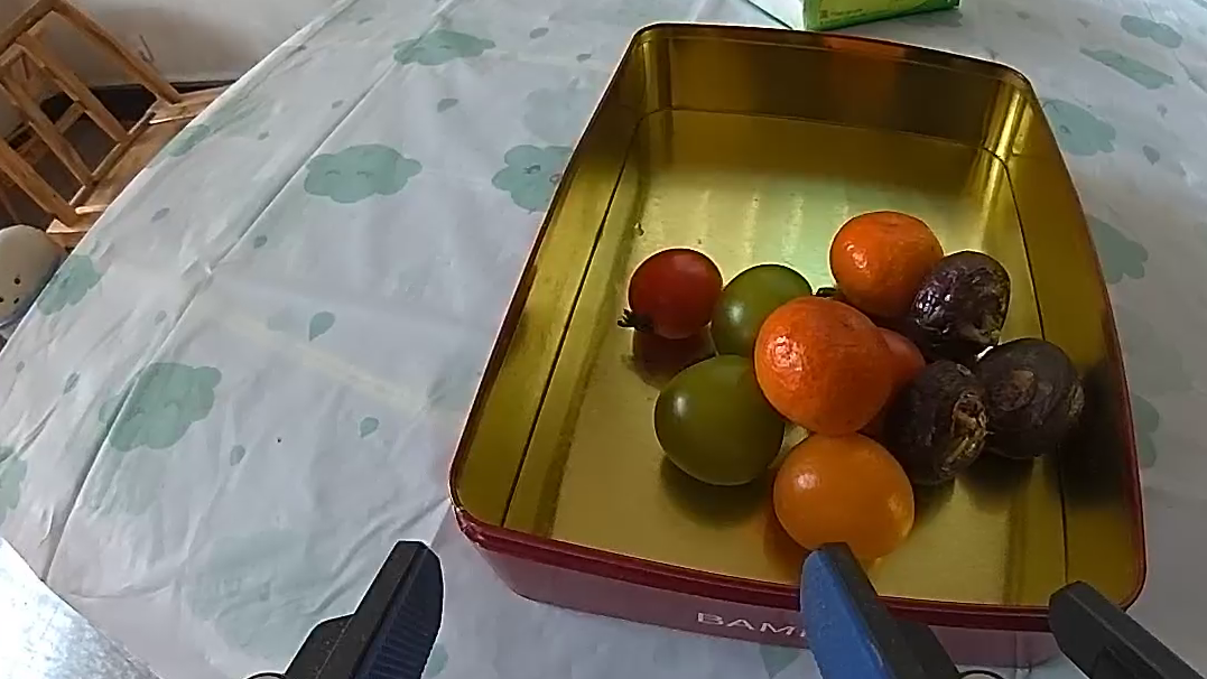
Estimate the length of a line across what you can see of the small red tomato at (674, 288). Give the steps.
True size: about 3.0 cm
Edges: (661, 336), (686, 249)
Size in pixels = sqrt((686 - 661)^2 + (336 - 249)^2) = 91 px
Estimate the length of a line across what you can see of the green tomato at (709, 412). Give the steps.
True size: about 3.6 cm
Edges: (684, 369), (750, 481)
Size in pixels = sqrt((750 - 684)^2 + (481 - 369)^2) = 130 px
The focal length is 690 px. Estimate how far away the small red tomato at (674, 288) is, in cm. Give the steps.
Depth = focal length * true size / size in pixels = 690 * 3.0 / 91 = 22.7 cm
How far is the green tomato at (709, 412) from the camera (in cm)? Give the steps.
Depth = focal length * true size / size in pixels = 690 * 3.6 / 130 = 19.1 cm
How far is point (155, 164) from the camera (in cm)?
35.8
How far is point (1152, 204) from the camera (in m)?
0.260
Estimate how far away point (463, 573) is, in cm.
19.8
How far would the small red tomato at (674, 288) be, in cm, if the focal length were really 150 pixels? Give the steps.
Depth = focal length * true size / size in pixels = 150 * 3.0 / 91 = 4.9 cm
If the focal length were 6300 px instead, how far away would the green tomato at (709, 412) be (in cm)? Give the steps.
Depth = focal length * true size / size in pixels = 6300 * 3.6 / 130 = 174.5 cm
